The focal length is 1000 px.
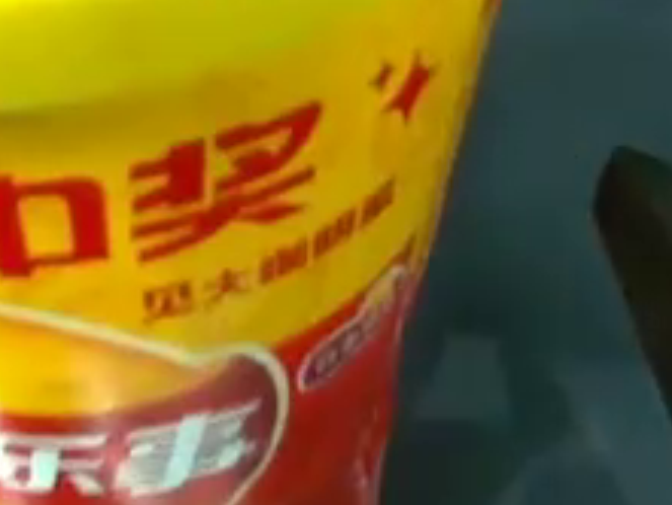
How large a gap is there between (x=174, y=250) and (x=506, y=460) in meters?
0.20

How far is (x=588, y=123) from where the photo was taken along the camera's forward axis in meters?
0.31

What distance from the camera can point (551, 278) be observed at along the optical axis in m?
0.28

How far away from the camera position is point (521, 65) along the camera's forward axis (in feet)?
1.04

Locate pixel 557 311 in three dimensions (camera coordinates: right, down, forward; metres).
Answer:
(0.054, 0.015, 0.271)

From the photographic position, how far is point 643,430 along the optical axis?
255 millimetres

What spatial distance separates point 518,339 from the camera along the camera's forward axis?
0.27 metres

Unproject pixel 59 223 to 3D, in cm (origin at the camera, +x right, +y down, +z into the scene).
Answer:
(-1.4, -0.1, 4.9)

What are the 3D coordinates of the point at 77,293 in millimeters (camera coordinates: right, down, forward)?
(-15, 2, 55)

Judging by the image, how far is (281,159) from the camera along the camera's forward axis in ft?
0.17

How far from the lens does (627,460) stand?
0.25 metres

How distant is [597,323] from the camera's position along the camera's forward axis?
10.60 inches

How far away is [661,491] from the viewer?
0.25 metres
